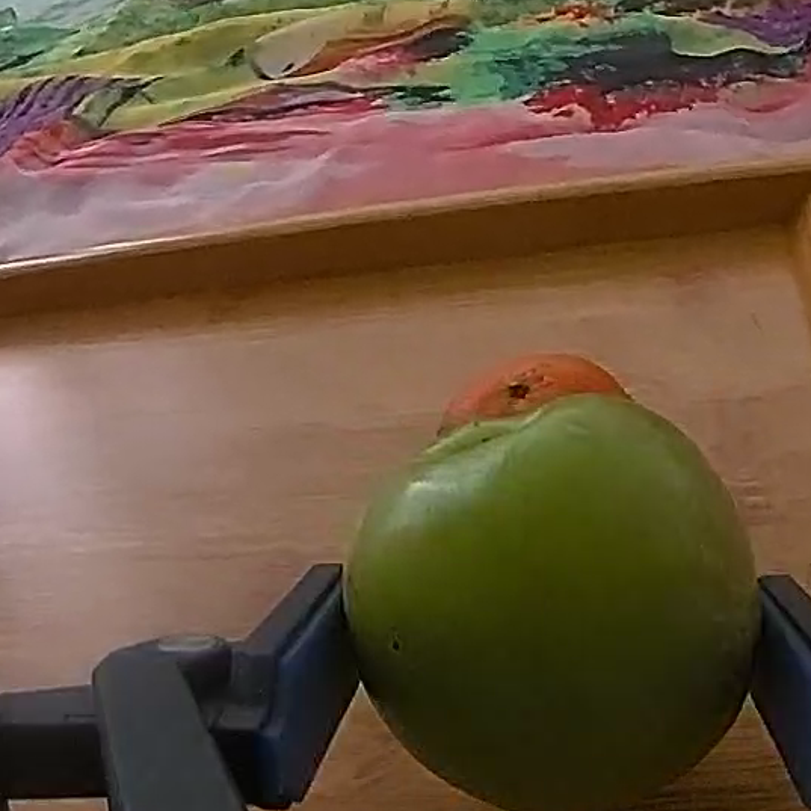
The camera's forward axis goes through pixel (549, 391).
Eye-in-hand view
- Estimate the camera-relative 3D coordinates of the green apple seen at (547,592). Units: m. Axes: x right, y up, z backward.
= (0.000, -0.027, -0.109)
